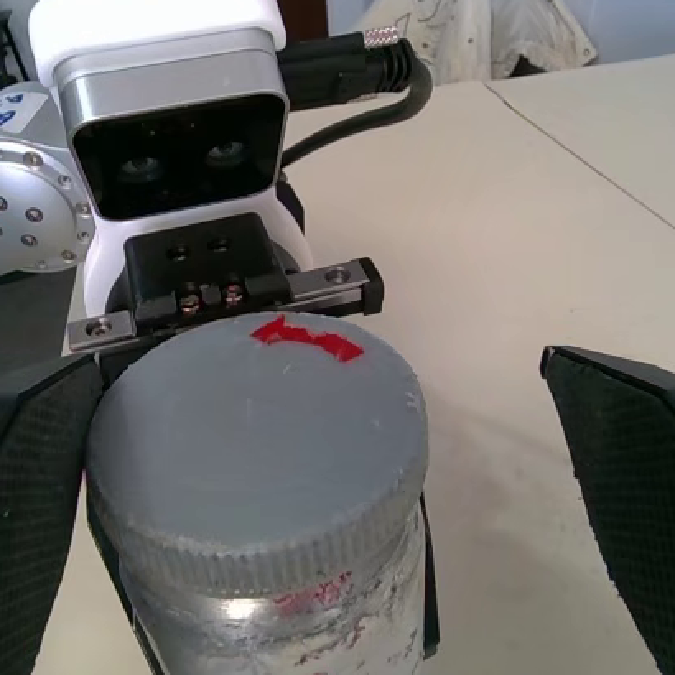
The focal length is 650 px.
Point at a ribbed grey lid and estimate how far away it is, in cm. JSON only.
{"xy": [256, 465], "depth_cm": 8.2}
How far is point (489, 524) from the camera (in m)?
0.26
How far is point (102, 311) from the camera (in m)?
0.17
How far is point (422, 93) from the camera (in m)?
0.16
